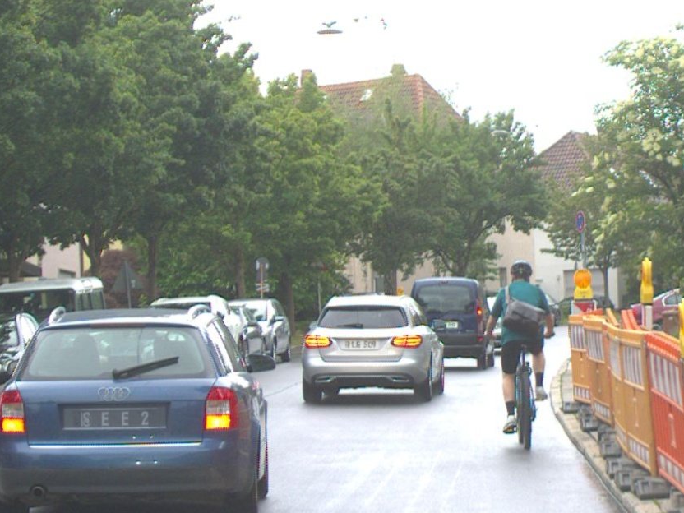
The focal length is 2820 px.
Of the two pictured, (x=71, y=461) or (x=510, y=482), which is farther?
(x=510, y=482)

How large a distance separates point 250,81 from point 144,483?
52.0 metres

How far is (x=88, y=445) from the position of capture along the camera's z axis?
16.9 metres

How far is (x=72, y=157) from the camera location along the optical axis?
5049cm

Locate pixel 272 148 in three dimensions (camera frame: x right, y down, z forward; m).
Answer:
(-1.70, -2.63, 68.97)

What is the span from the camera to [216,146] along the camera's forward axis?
201ft

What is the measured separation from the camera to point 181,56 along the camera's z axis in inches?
2158

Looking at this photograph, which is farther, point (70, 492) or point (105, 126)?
point (105, 126)

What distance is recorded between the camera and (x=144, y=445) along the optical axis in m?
16.9

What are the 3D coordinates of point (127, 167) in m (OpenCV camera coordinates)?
(-4.03, -1.66, 52.77)

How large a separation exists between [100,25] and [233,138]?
592 inches

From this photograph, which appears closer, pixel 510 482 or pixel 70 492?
pixel 70 492

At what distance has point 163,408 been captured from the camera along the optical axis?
1691 cm

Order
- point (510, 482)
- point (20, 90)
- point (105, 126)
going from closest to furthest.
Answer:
point (510, 482) → point (20, 90) → point (105, 126)

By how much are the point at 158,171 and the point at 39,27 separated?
14.6 metres

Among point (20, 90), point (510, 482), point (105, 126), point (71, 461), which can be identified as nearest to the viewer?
point (71, 461)

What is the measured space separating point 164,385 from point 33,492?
102 cm

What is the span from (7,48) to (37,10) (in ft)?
5.76

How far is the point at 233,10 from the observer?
220 ft

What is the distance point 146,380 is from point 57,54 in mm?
24328

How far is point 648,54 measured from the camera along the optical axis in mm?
46867

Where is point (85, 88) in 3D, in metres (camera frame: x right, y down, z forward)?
(-4.13, -2.68, 45.28)

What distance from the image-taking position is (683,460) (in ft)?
64.1
